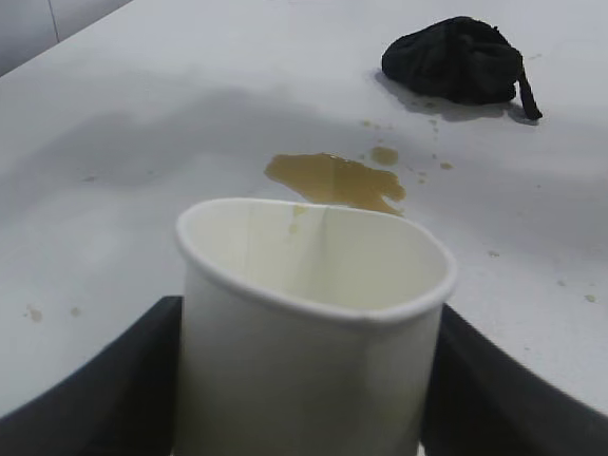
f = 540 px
**Question:** What is the true 3D distance from point [78, 454] to point [122, 27] (cm)? Digits only.
**Answer:** 45.3

**Question:** Depth comparison between point [431, 163] and point [472, 343]: which is farther?
**Answer:** point [431, 163]

**Question:** Tell me the distance from the viewpoint to point [122, 27]. Report lengths in cm. Digits only.
**Answer:** 45.3

**Question:** From the camera's viewpoint, is point [17, 232] closer in than point [455, 406]? Yes or no?
**Answer:** No

**Question:** Measure point [455, 406] to point [431, 163], straight line. Report lengths in cm. Digits only.
**Answer:** 24.4

**Question:** Let me know the depth of point [254, 340]. Report lengths in cm. Digits only.
**Answer:** 8.3

**Question:** What's the depth of point [78, 454] in this frame (cm)? Digits only.
**Answer:** 6.4

